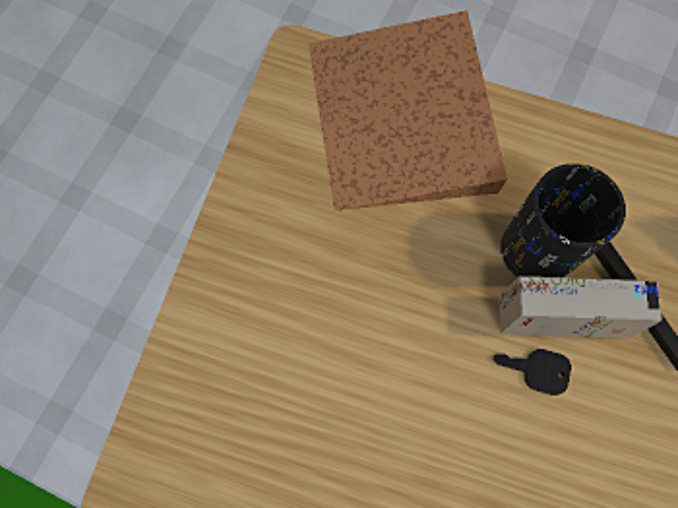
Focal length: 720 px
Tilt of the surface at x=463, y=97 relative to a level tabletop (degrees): 10
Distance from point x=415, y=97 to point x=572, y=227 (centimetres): 12.4
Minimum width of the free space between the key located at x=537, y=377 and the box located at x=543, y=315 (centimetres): 0.9
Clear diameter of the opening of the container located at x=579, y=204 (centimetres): 4.3
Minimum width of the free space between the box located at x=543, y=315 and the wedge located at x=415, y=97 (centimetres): 6.6
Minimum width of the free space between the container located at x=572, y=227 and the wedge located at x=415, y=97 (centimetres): 1.9
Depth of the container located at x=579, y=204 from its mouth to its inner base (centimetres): 5.8
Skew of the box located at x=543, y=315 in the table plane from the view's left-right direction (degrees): 0
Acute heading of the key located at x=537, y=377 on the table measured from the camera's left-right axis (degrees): 15
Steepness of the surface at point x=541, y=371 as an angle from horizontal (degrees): 0
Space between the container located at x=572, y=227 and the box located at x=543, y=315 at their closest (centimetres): 0.7
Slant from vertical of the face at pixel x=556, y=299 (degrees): 90
